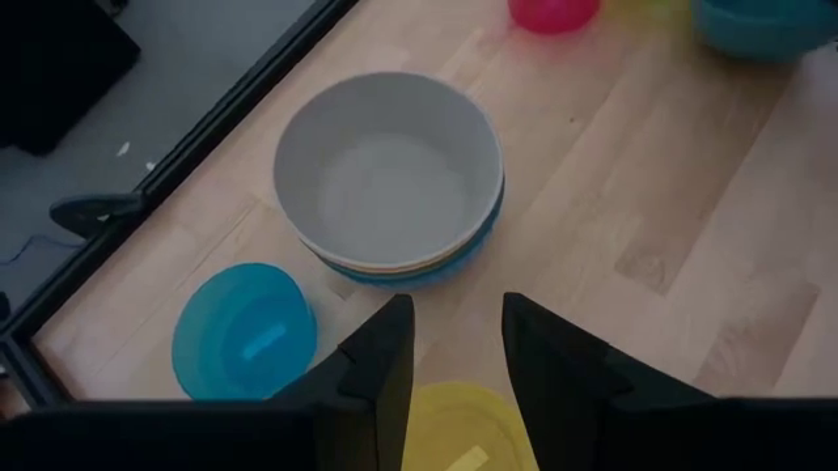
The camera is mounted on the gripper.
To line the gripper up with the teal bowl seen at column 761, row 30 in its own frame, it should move 11.2 in to the right and 4.0 in up.
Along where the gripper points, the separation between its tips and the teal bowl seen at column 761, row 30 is 12.2 in.
